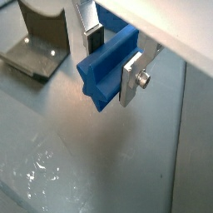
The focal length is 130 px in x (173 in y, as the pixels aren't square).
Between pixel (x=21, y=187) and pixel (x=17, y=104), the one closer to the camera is pixel (x=21, y=187).
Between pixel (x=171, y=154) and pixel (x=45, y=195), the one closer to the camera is pixel (x=45, y=195).
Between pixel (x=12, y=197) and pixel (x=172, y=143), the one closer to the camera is pixel (x=12, y=197).
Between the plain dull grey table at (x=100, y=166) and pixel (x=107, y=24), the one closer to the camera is the plain dull grey table at (x=100, y=166).
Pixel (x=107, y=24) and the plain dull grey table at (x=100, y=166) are 28.0 cm apart.
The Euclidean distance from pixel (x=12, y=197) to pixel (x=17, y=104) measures 11.8 cm.
